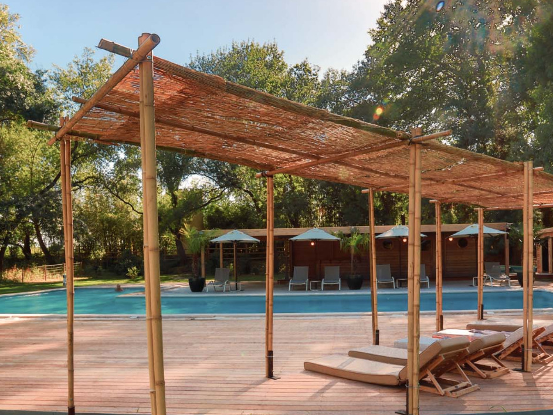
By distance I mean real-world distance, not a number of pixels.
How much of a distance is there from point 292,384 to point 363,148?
2477 millimetres

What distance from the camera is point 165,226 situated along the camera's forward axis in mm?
28837

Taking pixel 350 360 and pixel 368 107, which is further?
pixel 368 107

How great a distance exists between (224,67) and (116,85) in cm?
2905

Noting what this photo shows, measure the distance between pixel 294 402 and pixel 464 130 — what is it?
21191mm

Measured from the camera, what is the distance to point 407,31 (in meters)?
22.9

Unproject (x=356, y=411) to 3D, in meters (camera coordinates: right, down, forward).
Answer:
(0.68, 1.74, 3.91)

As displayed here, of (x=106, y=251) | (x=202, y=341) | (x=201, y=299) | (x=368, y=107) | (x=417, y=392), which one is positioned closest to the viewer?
(x=417, y=392)

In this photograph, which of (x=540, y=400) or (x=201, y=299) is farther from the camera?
(x=201, y=299)

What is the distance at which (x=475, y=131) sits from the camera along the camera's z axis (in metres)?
22.2

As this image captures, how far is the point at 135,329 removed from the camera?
340 inches

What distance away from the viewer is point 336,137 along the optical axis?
154 inches

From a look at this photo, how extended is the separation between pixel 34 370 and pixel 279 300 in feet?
32.5

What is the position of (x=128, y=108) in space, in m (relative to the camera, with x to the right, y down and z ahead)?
(-0.97, -0.65, 3.23)

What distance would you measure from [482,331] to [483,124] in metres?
18.3

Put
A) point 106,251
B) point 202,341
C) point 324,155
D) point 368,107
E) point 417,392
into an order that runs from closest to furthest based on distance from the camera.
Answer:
point 417,392, point 324,155, point 202,341, point 368,107, point 106,251

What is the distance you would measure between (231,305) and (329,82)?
19659 millimetres

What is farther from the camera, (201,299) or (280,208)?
(280,208)

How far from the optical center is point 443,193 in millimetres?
6902

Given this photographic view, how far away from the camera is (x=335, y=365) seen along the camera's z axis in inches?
198

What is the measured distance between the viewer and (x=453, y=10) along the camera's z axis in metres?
22.0

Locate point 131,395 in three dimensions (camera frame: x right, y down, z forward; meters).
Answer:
(-1.38, 1.81, 4.55)

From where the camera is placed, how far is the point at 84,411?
13.4 feet
